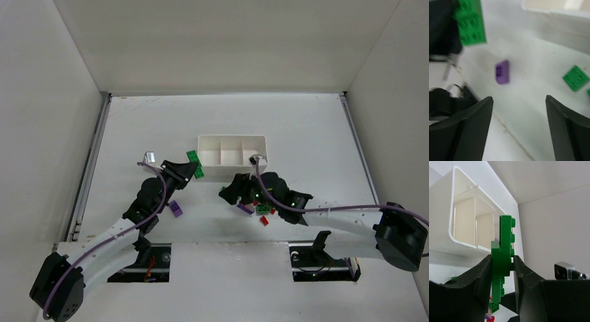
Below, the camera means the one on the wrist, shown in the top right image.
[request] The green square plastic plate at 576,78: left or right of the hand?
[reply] Right.
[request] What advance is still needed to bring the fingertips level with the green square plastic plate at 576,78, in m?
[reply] 0.058 m.
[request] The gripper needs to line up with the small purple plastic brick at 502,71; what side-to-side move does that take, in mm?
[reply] Left 48 mm.
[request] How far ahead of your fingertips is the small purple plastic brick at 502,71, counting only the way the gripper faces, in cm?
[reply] 15.5 cm.
